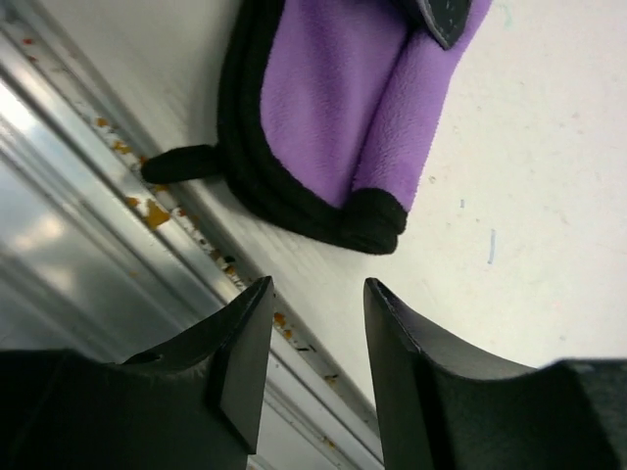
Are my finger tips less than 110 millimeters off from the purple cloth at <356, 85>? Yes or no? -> Yes.
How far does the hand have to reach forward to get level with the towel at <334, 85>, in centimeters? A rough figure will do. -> 8 centimeters.
